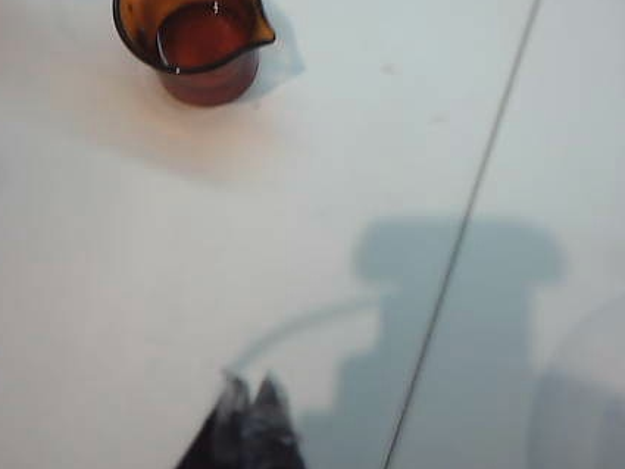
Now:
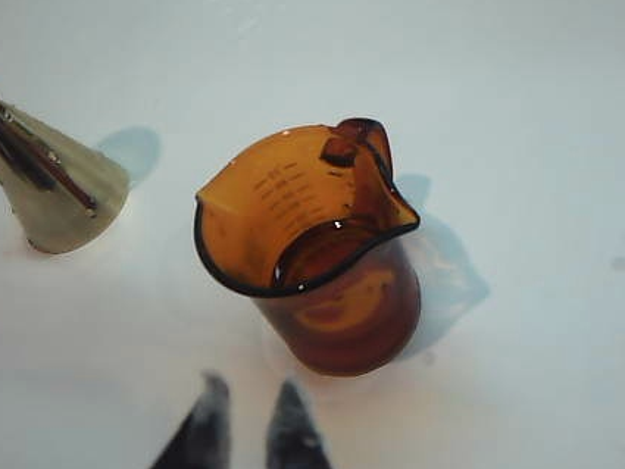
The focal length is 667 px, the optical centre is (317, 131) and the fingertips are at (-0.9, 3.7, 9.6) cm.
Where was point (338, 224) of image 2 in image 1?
[211, 6]
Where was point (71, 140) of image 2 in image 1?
out of view
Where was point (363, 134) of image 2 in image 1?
out of view
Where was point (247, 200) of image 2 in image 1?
out of view
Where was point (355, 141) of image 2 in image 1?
out of view
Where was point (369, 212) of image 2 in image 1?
[236, 8]
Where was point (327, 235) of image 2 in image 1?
[201, 14]
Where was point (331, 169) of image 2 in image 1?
out of view
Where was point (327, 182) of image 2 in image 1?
out of view
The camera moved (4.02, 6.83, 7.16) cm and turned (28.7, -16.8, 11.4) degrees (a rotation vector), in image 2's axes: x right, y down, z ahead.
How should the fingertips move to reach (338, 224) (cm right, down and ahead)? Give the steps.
In image 1: (211, 6)
Lens distortion: small
Without the rotation = (211, 6) rotated by (-28.7, 16.8, -11.4) degrees = (422, 353)
Shift in y = 353 − 224 = 129 px
Pixels from centre = 353 − 131 = 222 px
Depth = (focal length × move down − pixels from centre × move ahead) / shift = (667 × 6.83 − 222 × 7.16) / 129 = (4555.61 − 1589.52) / 129 = 2966.09 / 129 = 23.0 cm
Right of the camera = (x − centre x) × depth / focal length = (338 − 317) × 23.0 / 667 = 0.7 cm
Down from the camera = (y − centre y) × depth / focal length = (224 − 131) × 23.0 / 667 = 3.2 cm
From the fingertips = (right, down, depth) − fingertips = (0.7, 3.2, 23.0) − (-0.9, 3.7, 9.6) = (1.6, -0.5, 13.4) cm
Between the fingers? no
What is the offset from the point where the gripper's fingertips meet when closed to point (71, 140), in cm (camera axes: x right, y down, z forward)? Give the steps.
In image 1: out of view, so can't triangulate
Depth by eye ≈ 29.5 cm
Right of the camera = (x − centre x) × depth / focal length = (71 − 317) × 29.5 / 667 = -10.9 cm
Down from the camera = (y − centre y) × depth / focal length = (140 − 131) × 29.5 / 667 = 0.4 cm
From the fingertips = (right, down, depth) − fingertips = (-10.9, 0.4, 29.5) − (-0.9, 3.7, 9.6) = (-10.0, -3.3, 19.9) cm
Between the fingers? no
